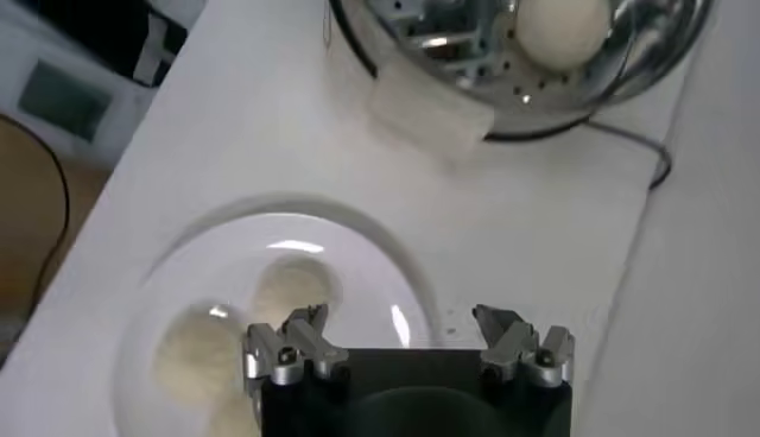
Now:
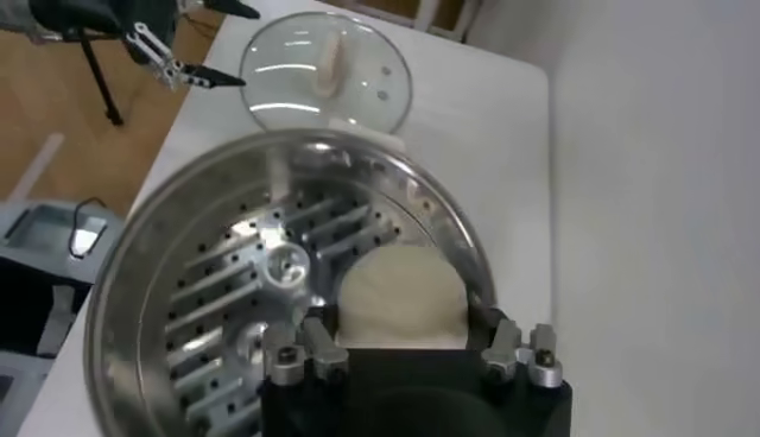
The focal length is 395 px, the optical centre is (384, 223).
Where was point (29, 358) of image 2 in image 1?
[126, 80]
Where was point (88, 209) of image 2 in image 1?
out of view
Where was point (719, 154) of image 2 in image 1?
out of view
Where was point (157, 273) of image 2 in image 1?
out of view
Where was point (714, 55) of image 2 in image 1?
out of view
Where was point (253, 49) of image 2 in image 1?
out of view
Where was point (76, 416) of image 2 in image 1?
[222, 64]
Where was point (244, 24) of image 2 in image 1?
out of view
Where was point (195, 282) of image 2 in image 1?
out of view
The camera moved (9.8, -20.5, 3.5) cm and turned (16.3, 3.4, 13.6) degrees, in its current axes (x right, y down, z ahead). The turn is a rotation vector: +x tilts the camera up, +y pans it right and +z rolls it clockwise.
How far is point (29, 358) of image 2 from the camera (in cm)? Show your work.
Same point in image 1: (126, 80)
Lens distortion: small
Corrected for the turn = (126, 80) rotated by (-16.3, -3.4, -13.6) degrees = (89, 260)
Shift in y = 260 - 358 = -98 px
Pixels from centre = 260 - 223 = 37 px
Depth = (focal length * move down - pixels from centre * move ahead) / shift = (395 * (-20.5) - 37 * 3.5) / (-98) = (-8097.5 - 129.5) / (-98) = -8227 / (-98) = 83.9 cm
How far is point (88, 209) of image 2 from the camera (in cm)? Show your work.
Same point in image 1: out of view, so can't triangulate
Depth by eye ≈ 101.2 cm
